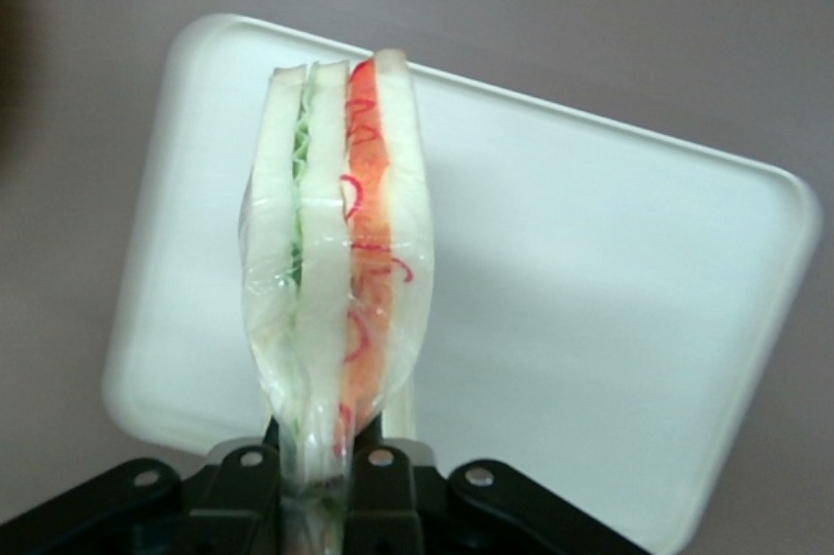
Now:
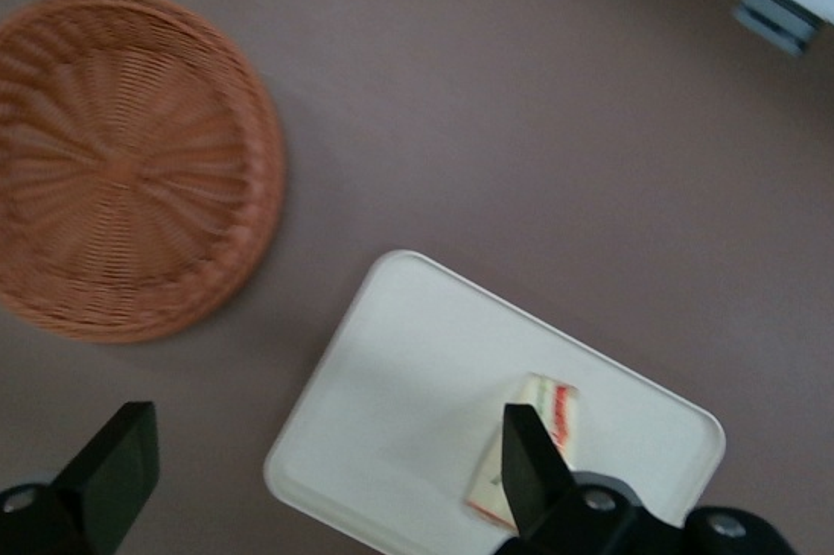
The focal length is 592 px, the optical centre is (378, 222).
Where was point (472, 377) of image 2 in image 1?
hidden
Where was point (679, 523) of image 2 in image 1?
[757, 351]
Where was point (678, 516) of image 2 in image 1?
[753, 341]
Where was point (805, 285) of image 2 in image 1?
out of view
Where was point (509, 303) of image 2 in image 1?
[416, 66]
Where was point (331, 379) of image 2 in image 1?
[175, 246]
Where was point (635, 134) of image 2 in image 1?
out of view
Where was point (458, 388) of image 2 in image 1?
hidden
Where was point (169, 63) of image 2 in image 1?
out of view
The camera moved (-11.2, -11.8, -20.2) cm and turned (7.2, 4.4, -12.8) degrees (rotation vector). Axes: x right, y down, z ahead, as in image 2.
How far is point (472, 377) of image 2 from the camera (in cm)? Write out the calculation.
In image 1: hidden, so can't triangulate
Depth by eye ~ 55.2 cm
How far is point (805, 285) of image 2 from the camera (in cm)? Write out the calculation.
In image 1: out of view, so can't triangulate
Depth by eye ~ 55.8 cm
